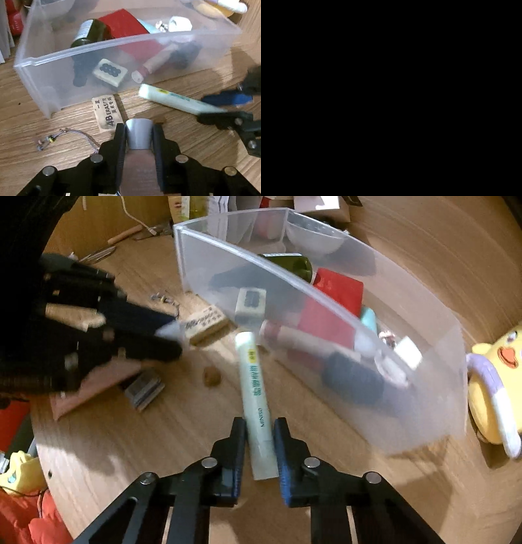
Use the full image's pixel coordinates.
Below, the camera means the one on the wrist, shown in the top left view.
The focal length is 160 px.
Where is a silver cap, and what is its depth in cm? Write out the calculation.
Location: (139, 136)
Opposite edges: (139, 118), (139, 149)
Apparent size = 149 - 118 = 31 px
Real size ≈ 2.3 cm
Depth = focal length · real size / apparent size = 160 · 2.3 / 31 = 11.9 cm
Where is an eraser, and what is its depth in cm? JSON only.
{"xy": [107, 114], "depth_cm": 15.2}
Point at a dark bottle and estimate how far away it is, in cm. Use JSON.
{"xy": [88, 34], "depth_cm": 16.8}
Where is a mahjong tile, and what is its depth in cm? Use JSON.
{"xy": [110, 72], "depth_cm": 14.2}
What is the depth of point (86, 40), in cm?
16.4
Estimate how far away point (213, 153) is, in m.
0.15
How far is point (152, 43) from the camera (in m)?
0.13
